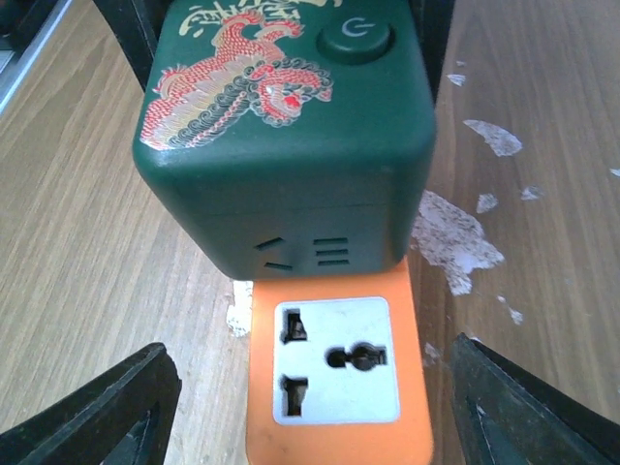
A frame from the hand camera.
Q1. If a lamp at the camera lit two equally pale objects, which would get less light, the green dragon-printed plug or the socket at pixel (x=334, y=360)?
A1. the socket

Q2. To stretch a string straight from the camera to one object, which needs the shorter string, the socket or the green dragon-printed plug?
A2. the green dragon-printed plug

